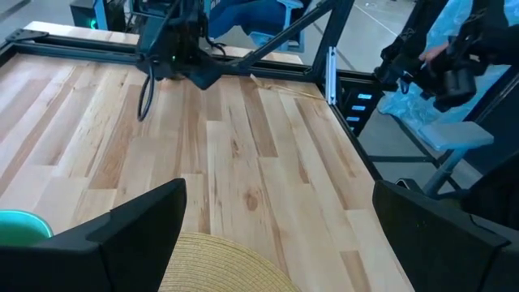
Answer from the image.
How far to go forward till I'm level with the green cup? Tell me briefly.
0.087m ahead.
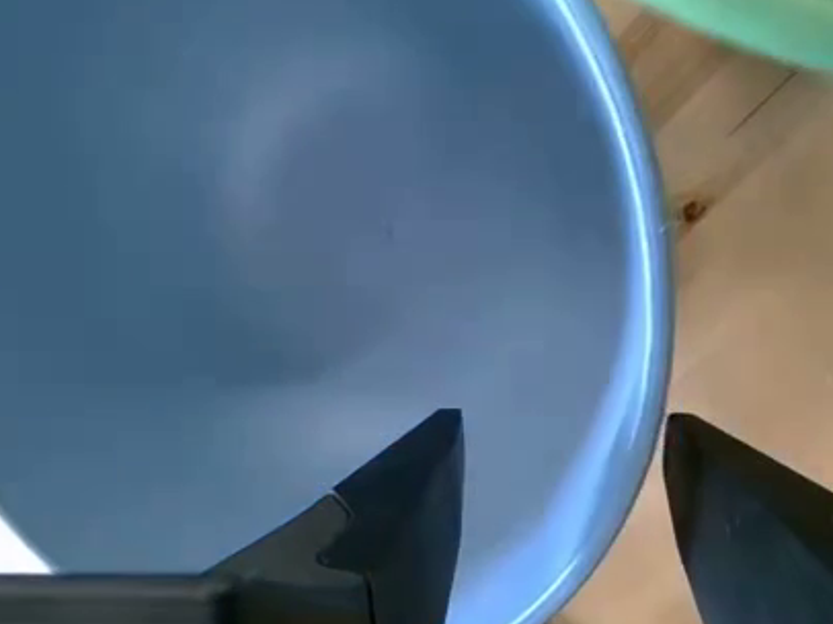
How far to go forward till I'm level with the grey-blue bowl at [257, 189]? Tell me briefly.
0.076m ahead.
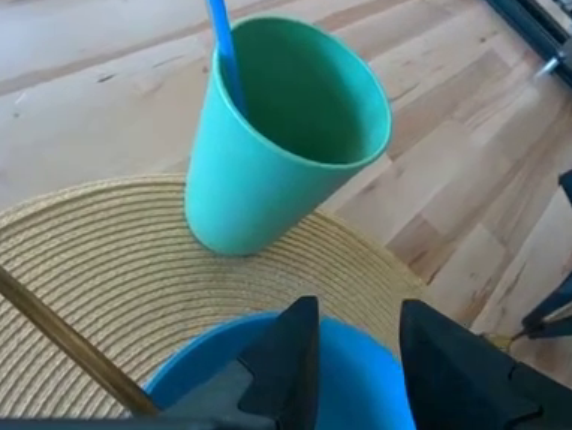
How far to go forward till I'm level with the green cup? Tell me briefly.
0.100m ahead.
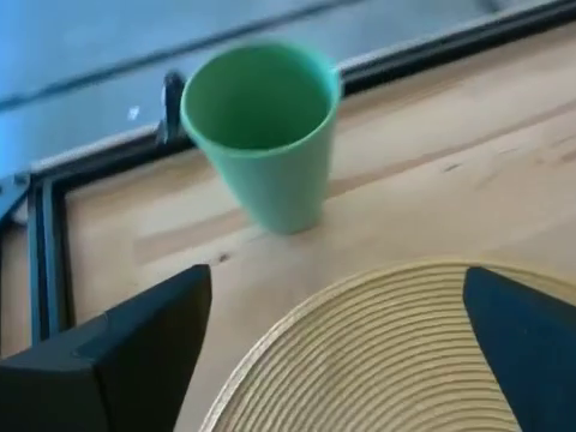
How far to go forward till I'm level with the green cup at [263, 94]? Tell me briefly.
0.169m ahead.
